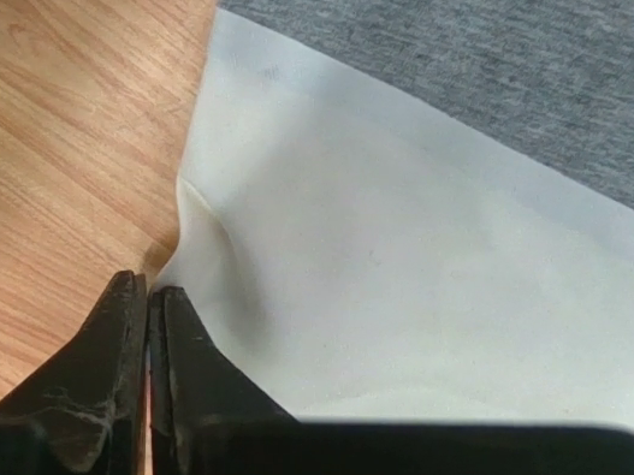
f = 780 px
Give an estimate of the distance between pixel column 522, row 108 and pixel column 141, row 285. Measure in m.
0.072 m.
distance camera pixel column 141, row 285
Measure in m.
0.140 m.
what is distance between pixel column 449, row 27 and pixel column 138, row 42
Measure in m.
0.053 m.
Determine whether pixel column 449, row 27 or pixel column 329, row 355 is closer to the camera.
Pixel column 449, row 27.
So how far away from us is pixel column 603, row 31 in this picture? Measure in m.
0.131 m.
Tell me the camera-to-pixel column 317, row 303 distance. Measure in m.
0.150 m.
